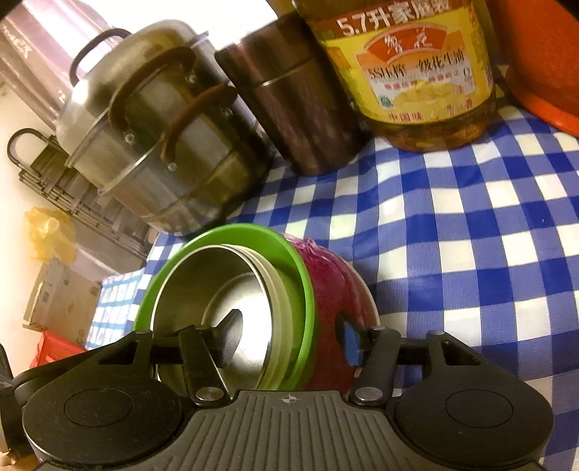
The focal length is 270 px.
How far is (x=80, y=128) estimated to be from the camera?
24.4 centimetres

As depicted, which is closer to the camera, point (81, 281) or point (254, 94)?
point (254, 94)

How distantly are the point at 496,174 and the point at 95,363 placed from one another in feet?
0.979

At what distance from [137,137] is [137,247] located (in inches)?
75.61

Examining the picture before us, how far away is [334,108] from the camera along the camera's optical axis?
0.278 m

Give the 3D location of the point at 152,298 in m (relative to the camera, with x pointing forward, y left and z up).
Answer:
(0.197, 0.110, -0.039)

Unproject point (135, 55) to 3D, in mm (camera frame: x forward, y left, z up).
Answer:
(216, 181, 229)

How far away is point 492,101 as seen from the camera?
186 mm

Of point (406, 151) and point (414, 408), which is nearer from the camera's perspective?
point (414, 408)

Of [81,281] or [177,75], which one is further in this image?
[81,281]

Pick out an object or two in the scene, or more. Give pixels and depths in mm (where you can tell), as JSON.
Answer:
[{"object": "purple bowl", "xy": [325, 275]}, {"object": "steel bowl", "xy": [203, 279], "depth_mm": 202}, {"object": "green bowl", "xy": [231, 232], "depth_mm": 184}]

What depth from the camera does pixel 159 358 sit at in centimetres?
8.3

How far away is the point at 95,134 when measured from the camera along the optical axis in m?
0.232

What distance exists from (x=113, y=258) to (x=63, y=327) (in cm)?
74.7

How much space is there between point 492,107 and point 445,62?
95mm

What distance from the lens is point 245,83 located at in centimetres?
25.3

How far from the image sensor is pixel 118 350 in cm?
7.2

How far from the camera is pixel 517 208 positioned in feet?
0.537
